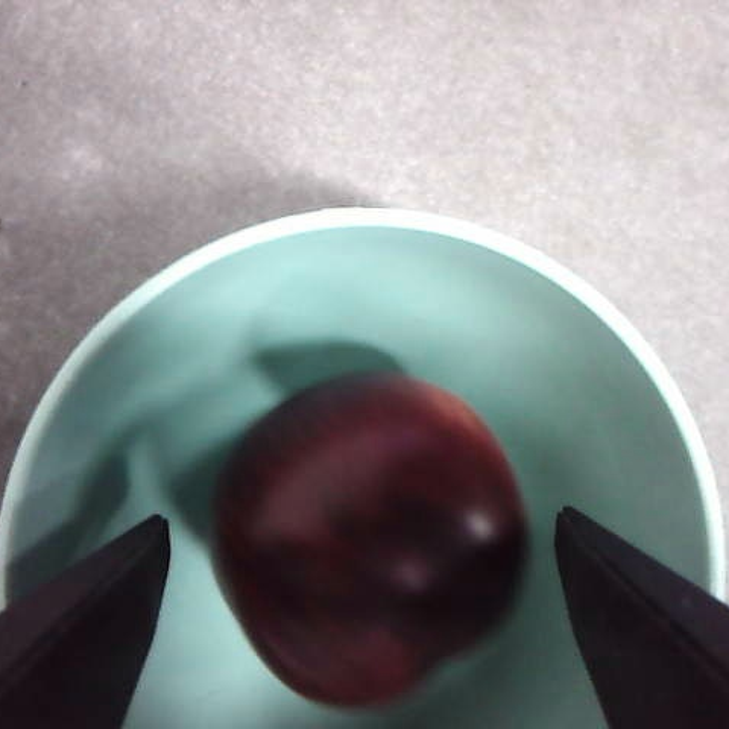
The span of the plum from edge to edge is 6 centimeters.
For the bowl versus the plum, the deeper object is the bowl.
